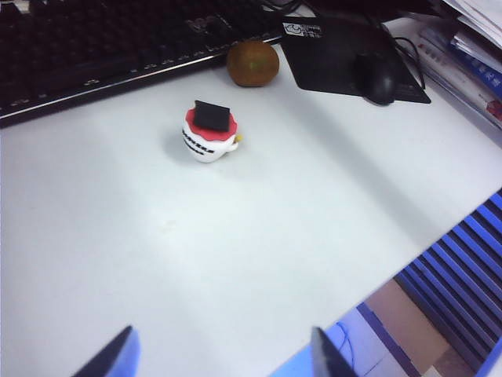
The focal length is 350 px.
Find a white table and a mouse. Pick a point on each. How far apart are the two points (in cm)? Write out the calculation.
White table: at (157, 259), depth ≈ 29.7 cm
Mouse: at (376, 76), depth ≈ 55.0 cm
Difference in the image plane ≈ 35.4 cm
Depth difference = 55.0 − 29.7 = 25.3 cm
Distance = √(difference in the image plane² + depth difference²) = √(35.4² + 25.3²) = 43.5 cm
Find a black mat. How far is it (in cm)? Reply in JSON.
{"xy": [329, 55], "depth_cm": 60.2}
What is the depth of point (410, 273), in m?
1.193
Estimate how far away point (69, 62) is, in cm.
36.0
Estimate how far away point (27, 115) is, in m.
0.340
